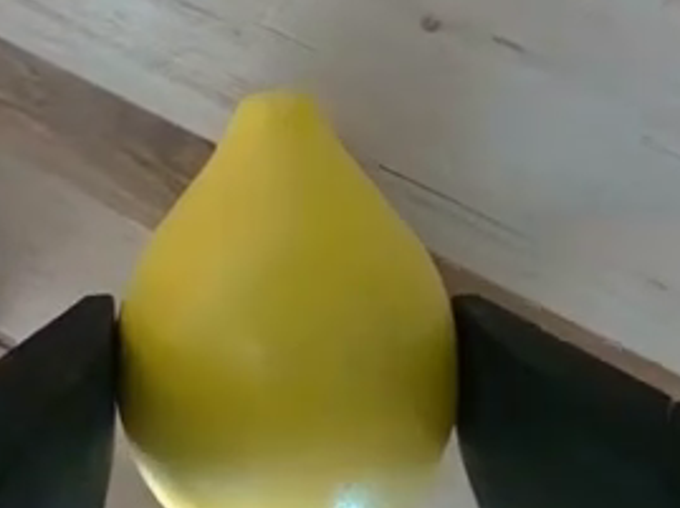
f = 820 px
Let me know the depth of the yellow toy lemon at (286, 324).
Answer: 91 millimeters
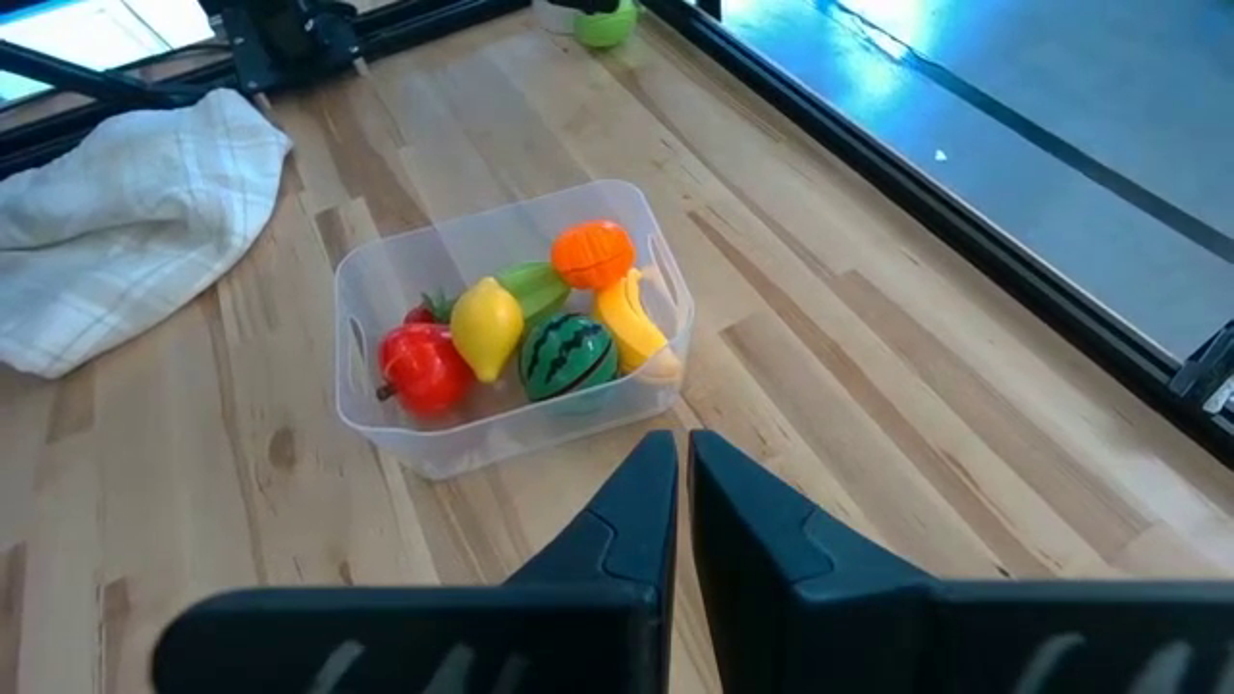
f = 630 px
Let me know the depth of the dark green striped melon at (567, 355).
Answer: 365 millimeters
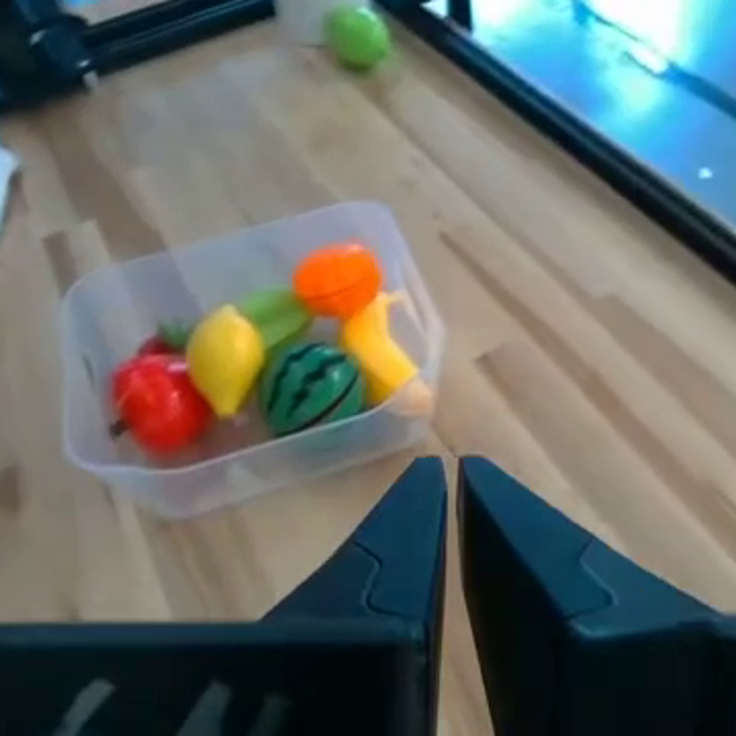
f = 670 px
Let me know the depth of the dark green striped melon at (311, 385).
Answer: 362 millimeters
